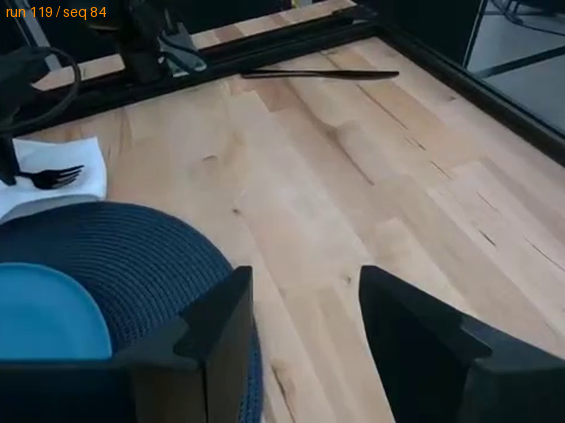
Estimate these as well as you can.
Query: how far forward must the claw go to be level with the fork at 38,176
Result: 33.4 cm
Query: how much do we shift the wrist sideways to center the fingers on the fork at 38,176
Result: Left 28.2 cm
